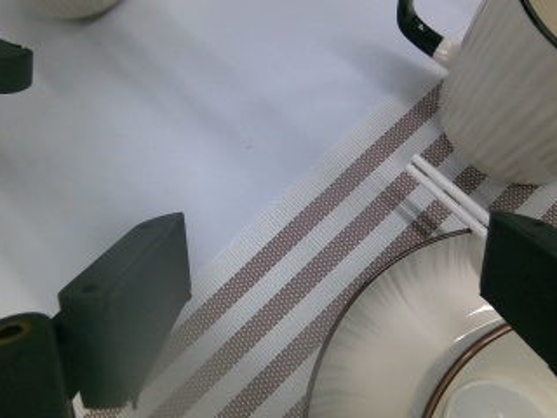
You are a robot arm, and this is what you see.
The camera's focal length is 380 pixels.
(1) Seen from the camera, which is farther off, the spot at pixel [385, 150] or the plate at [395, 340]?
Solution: the spot at pixel [385, 150]
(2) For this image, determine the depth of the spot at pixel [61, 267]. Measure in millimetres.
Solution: about 218 millimetres
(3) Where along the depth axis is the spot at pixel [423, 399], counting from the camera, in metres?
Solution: about 0.172 metres
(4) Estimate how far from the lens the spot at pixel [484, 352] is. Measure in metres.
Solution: about 0.173 metres
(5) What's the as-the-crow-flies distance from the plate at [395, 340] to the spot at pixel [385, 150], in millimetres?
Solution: about 101 millimetres
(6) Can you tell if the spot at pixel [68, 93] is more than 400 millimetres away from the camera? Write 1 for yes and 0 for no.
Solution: 0
